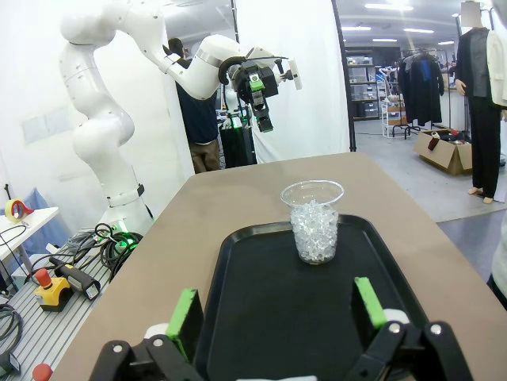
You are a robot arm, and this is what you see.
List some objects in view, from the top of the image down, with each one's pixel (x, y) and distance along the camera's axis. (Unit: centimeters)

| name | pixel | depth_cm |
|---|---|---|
| blue cloth | [425, 65] | 308.1 |
| black jacket | [463, 67] | 174.9 |
| mannequin | [473, 78] | 167.7 |
| black jacket | [199, 117] | 205.9 |
| cardboard box | [455, 159] | 246.0 |
| yellow tape roll | [16, 210] | 92.0 |
| clear plastic cup | [314, 220] | 38.1 |
| blue cloth | [53, 232] | 192.1 |
| black tray | [270, 313] | 34.3 |

